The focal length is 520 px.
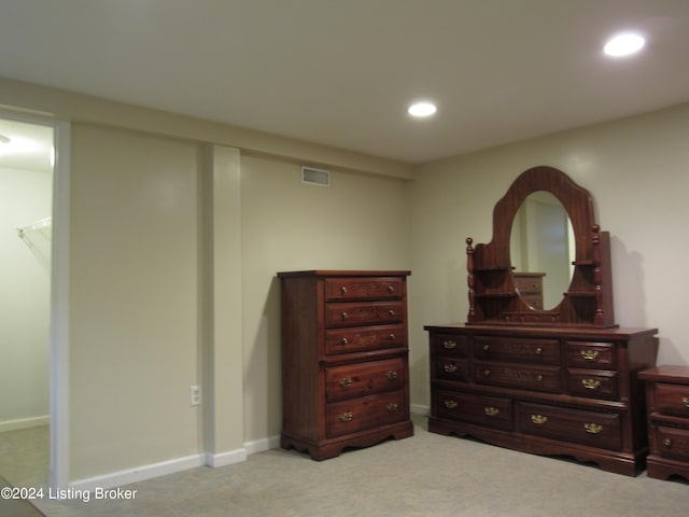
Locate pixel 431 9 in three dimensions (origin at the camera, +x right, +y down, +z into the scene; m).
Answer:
(0.35, -1.01, 2.10)

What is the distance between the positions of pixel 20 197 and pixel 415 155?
11.7 feet

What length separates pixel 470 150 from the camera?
434cm

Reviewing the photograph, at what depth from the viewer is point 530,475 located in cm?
301

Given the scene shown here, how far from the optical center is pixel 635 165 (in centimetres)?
345

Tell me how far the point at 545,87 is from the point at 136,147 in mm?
2479

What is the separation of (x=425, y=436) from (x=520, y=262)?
1503mm

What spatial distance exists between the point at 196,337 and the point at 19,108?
165 cm

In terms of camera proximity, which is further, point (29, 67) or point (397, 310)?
point (397, 310)

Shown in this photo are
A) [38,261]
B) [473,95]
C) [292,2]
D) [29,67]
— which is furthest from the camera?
[38,261]

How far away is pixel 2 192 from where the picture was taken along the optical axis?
4.61 metres

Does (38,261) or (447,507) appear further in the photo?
(38,261)

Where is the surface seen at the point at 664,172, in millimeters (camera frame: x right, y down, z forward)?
(2063, -551, 3324)

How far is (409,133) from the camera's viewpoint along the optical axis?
3.82m

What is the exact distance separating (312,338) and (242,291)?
2.02 ft

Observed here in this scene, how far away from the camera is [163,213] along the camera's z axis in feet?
10.8

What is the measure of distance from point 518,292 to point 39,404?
424 centimetres

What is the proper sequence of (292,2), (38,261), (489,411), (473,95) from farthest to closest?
1. (38,261)
2. (489,411)
3. (473,95)
4. (292,2)

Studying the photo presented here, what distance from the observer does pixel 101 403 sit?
2.99m

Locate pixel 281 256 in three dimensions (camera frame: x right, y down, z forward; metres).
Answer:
(-0.48, -0.01, 3.91)

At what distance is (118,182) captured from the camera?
313 centimetres

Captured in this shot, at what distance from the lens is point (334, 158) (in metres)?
4.17

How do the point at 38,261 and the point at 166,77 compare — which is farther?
the point at 38,261
